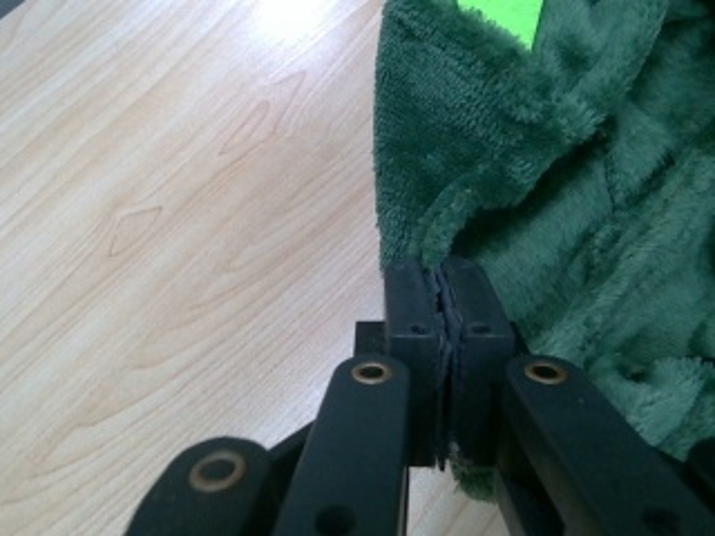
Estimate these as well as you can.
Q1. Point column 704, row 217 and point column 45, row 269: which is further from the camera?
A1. Point column 45, row 269

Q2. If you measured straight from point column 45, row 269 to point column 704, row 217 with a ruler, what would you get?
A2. 25.6cm

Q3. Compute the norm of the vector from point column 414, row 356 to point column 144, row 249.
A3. 17.9cm

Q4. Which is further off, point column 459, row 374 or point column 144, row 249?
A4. Point column 144, row 249

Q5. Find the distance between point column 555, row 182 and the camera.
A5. 11.3cm

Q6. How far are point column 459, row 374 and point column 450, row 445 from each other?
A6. 1.4cm

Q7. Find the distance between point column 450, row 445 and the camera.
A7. 8.3cm

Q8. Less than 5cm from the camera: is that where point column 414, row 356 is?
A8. No

